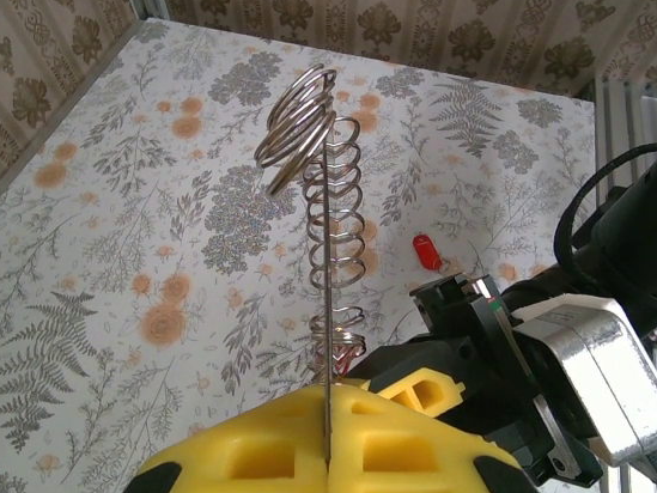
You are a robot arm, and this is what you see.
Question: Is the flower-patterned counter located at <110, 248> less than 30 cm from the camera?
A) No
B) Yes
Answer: A

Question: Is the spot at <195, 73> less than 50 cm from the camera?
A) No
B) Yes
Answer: A

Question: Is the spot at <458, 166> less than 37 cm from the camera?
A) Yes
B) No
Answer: B

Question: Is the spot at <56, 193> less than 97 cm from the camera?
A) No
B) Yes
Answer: B

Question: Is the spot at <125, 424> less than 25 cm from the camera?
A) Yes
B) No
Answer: B

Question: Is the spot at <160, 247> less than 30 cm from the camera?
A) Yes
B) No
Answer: B

